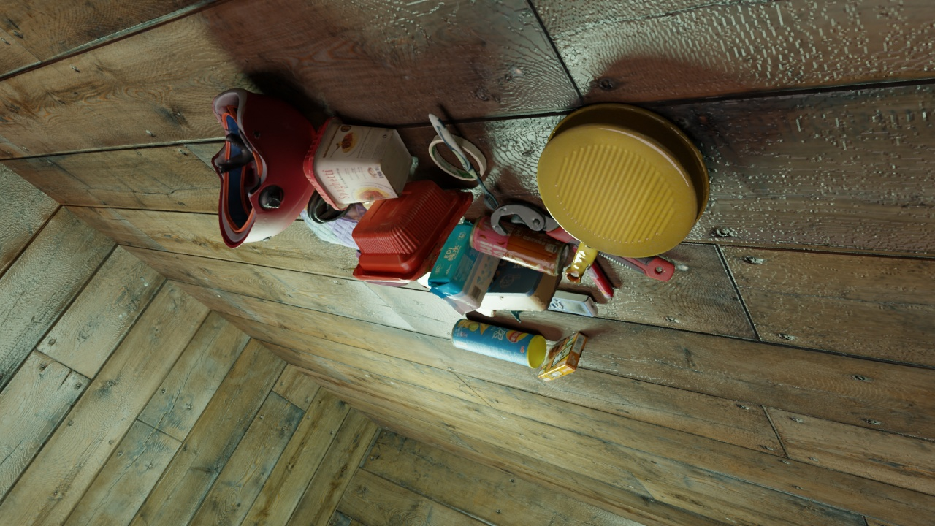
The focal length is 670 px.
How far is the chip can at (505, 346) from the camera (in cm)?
146.4
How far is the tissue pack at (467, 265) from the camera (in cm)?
110.8
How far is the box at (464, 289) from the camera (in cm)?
126.5
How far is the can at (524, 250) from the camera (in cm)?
103.9
